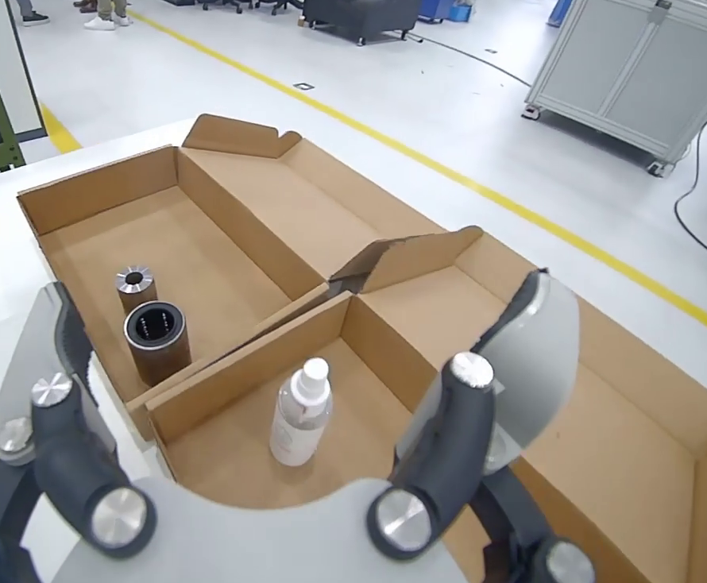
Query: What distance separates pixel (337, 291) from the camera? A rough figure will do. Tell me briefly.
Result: Along the camera's viewing axis, pixel (337, 291) is 380 mm out.
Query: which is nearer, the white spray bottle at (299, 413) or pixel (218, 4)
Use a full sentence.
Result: Depth-wise, of the white spray bottle at (299, 413) and pixel (218, 4), the nearer is the white spray bottle at (299, 413).
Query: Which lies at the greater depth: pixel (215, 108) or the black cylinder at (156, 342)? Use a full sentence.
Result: Between pixel (215, 108) and the black cylinder at (156, 342), the object deeper in the scene is pixel (215, 108).
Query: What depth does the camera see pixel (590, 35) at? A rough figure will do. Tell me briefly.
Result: Pixel (590, 35) is at a depth of 1980 mm.
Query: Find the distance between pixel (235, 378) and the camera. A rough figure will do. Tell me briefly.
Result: Pixel (235, 378) appears at a camera distance of 323 mm.
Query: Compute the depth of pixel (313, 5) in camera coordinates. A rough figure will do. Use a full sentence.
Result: Relative to the camera, pixel (313, 5) sits at a depth of 3051 mm.
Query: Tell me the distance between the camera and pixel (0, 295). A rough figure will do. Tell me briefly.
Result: The camera is separated from pixel (0, 295) by 353 mm.
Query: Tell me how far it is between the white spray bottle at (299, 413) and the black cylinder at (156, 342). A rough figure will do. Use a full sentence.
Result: In the real scene, the white spray bottle at (299, 413) and the black cylinder at (156, 342) are separated by 134 mm, point to point.
